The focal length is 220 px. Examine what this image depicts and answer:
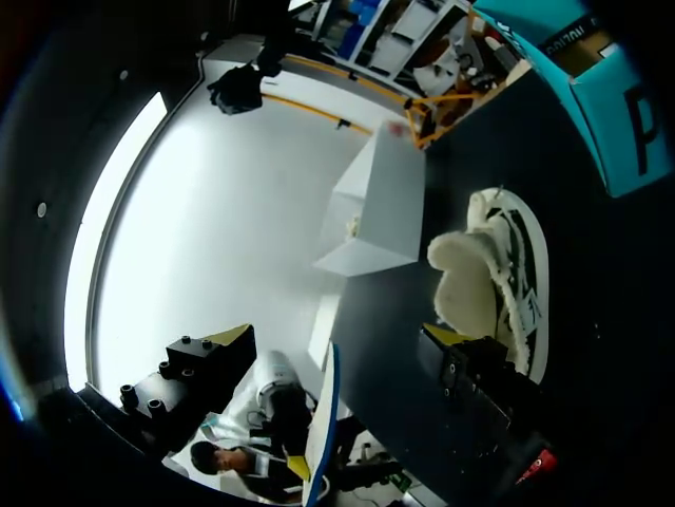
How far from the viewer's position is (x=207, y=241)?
55.91 inches

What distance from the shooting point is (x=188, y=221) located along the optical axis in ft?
4.565

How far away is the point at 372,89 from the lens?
5.682 feet

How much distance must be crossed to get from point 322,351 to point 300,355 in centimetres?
36.7

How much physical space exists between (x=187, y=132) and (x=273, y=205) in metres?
1.139

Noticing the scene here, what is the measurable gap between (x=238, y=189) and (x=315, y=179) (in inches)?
24.20

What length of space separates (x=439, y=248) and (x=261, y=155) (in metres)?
1.780

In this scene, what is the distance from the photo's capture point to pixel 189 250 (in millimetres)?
1370

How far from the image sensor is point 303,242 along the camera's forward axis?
5.333 feet

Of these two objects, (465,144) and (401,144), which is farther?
(401,144)

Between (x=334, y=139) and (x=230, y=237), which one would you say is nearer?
(x=230, y=237)

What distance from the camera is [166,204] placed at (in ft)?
4.414

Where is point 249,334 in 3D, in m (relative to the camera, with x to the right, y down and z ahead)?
(-0.046, 0.043, 0.103)

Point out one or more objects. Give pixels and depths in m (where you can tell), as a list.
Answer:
- insole (321, 429)
- shoe (496, 269): 0.140 m

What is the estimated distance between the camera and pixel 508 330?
186 millimetres

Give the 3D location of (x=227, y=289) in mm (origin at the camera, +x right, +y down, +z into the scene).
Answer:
(-784, 277, 1419)

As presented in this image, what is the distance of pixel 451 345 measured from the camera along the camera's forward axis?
79mm

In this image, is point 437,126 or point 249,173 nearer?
point 249,173
